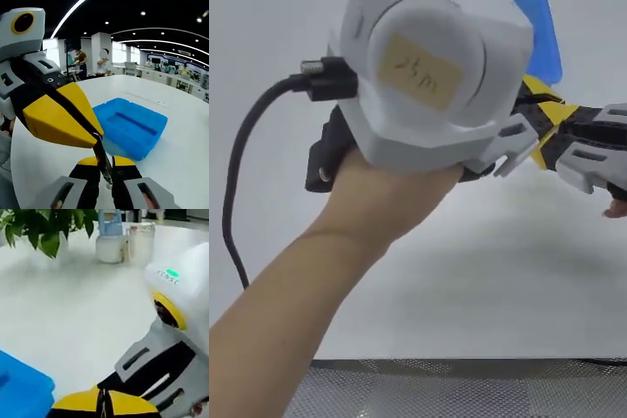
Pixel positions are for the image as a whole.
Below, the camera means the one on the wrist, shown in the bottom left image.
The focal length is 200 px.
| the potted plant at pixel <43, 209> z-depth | 44 cm. |
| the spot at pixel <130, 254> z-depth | 65 cm. |
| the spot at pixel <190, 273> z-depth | 10 cm. |
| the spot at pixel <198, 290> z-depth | 9 cm. |
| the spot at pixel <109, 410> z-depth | 10 cm. |
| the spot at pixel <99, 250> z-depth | 67 cm. |
